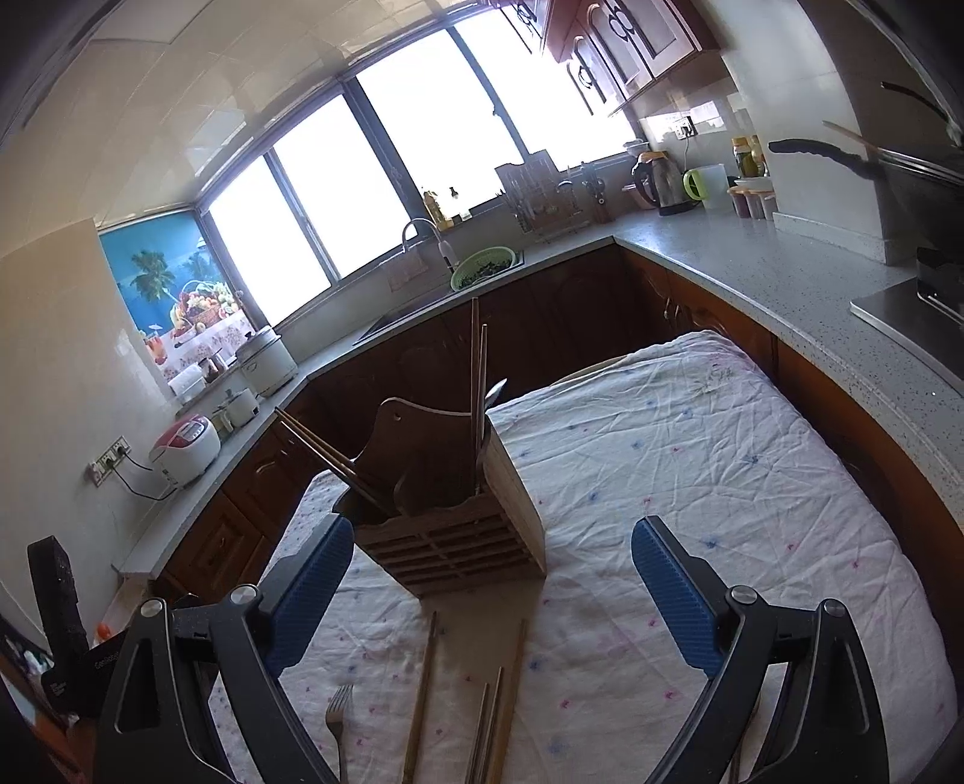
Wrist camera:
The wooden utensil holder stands 11.9 centimetres high.
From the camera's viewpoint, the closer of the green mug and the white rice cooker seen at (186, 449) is the green mug.
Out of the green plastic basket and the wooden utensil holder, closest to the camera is the wooden utensil holder.
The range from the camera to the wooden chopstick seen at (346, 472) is 32.5 centimetres.
